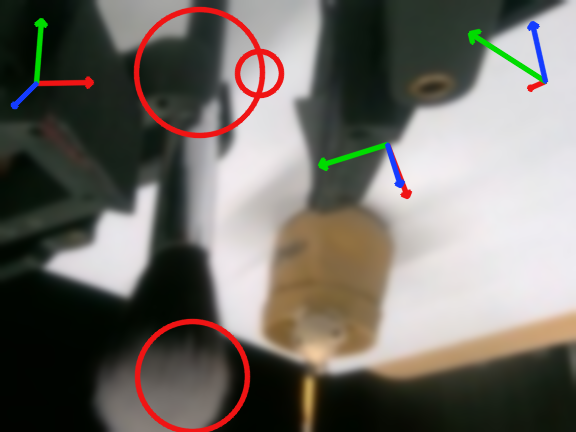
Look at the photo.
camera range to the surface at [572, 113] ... 0.253 metres
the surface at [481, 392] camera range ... 1.802 metres
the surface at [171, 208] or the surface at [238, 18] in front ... The surface at [171, 208]
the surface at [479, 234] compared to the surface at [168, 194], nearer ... The surface at [168, 194]
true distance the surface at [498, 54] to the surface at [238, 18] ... 0.118 metres
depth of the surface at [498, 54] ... 0.231 metres
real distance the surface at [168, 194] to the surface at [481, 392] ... 1.924 metres
